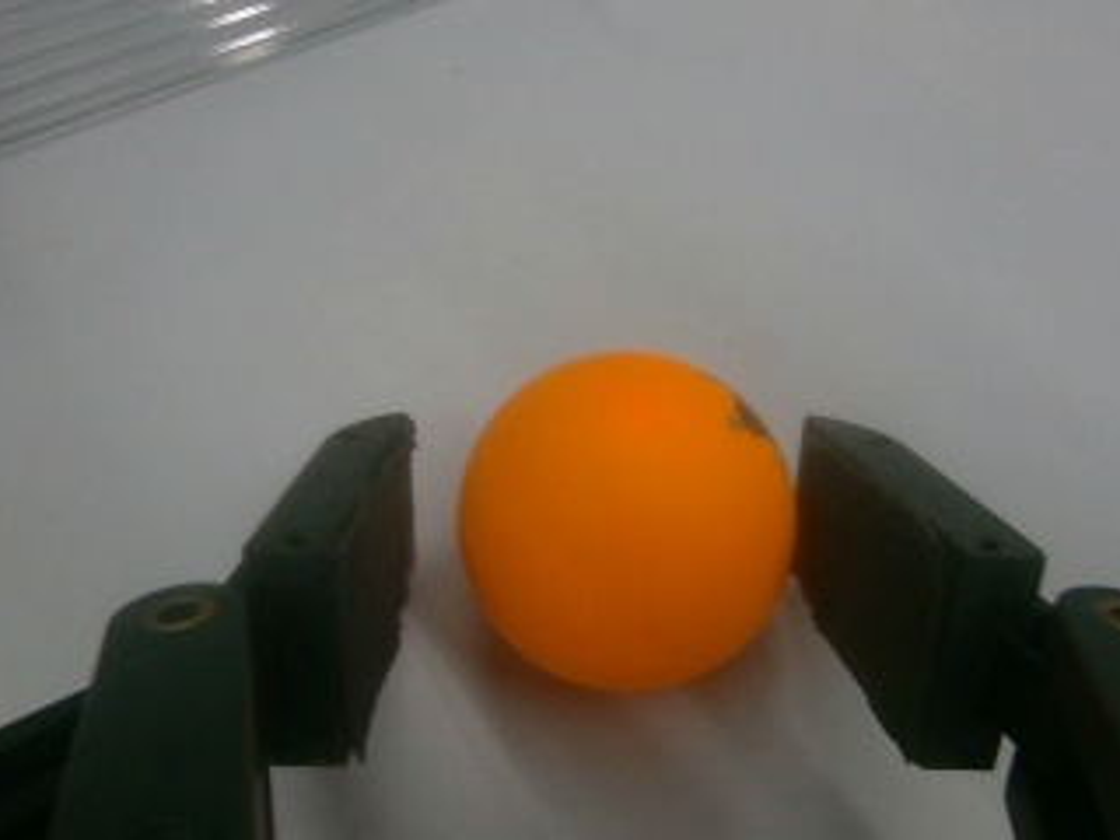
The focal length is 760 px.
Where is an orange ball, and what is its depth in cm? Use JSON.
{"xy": [624, 516], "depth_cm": 8.1}
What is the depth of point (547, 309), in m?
0.14
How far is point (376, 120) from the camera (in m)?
0.17
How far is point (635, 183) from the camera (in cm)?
15.9
